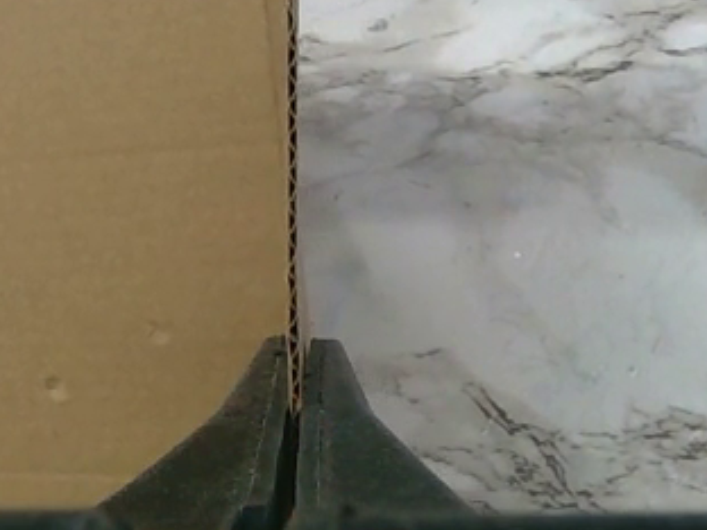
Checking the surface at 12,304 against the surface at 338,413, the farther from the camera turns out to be the surface at 12,304.
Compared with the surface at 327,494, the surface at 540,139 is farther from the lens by 8.2 inches.
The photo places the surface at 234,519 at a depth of 3.0 inches.
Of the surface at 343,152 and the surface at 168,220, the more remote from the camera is the surface at 343,152.
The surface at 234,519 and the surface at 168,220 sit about 4.1 inches from each other.
